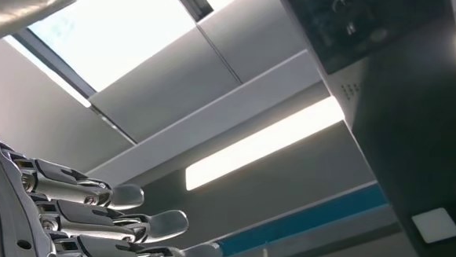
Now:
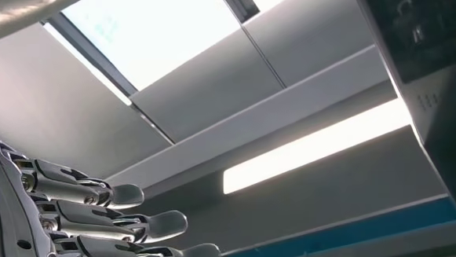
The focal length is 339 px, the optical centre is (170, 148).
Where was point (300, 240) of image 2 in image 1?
[260, 230]
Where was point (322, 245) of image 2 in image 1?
[281, 233]
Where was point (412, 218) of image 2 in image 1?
[359, 202]
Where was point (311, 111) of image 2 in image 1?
[266, 105]
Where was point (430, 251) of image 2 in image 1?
[377, 231]
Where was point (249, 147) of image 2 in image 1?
[210, 143]
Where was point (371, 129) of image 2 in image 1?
[320, 120]
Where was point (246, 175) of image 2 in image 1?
[206, 172]
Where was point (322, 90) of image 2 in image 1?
[276, 85]
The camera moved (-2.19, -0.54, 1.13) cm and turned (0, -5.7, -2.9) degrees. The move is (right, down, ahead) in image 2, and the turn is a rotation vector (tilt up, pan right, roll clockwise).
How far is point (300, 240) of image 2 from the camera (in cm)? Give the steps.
Same point in image 1: (260, 230)
Lens distortion: small
With the camera's turn undone = (260, 230) rotated by (0, 5.7, 2.9) degrees = (293, 238)
Parallax in x = 293 - 300 = -7 px, too small to triangulate
Depth by eye: about 118.3 cm
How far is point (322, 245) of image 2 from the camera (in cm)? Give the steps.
Same point in image 1: (281, 233)
Lens distortion: small
With the camera's turn undone = (281, 233) rotated by (0, 5.7, 2.9) degrees = (315, 243)
Parallax in x = 315 - 322 = -7 px, too small to triangulate
Depth by eye: about 116.7 cm
